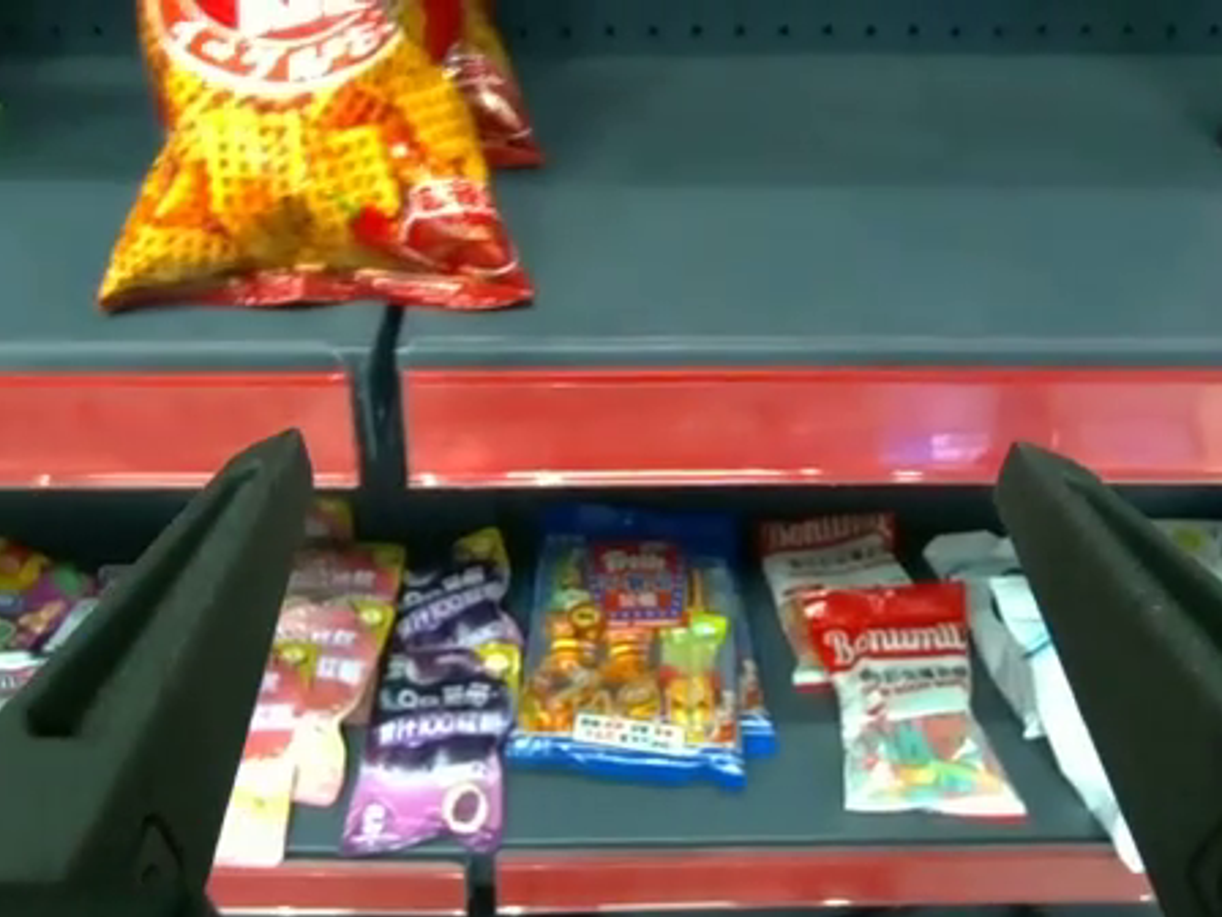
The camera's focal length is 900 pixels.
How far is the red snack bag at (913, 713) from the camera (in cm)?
61.7
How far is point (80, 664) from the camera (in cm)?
8.5
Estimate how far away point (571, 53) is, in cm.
48.6
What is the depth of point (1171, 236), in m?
0.349
